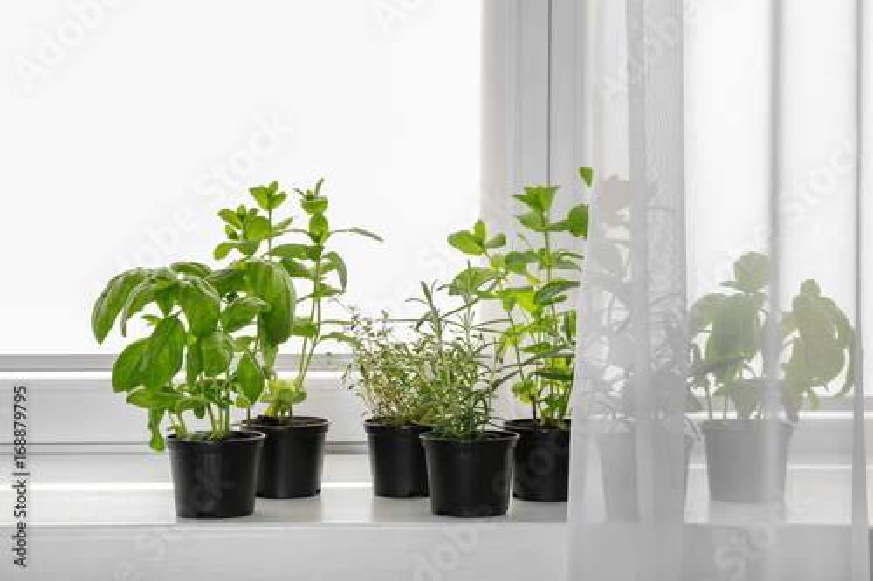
I'd like to know the width of the black plastic pot seen at (x=627, y=475). Round it.
-> 0.1 m
For real, which is bigger: the pot rim seen at (x=217, y=442) or the potted herb plant seen at (x=536, y=332)?
[A] the pot rim
[B] the potted herb plant
-> B
Quick one: depth of the potted herb plant seen at (x=536, y=332)?
[A] 1.8 m
[B] 1.0 m
-> A
how long the green leaf seen at (x=818, y=339) is? Round it.
-> 0.1 m
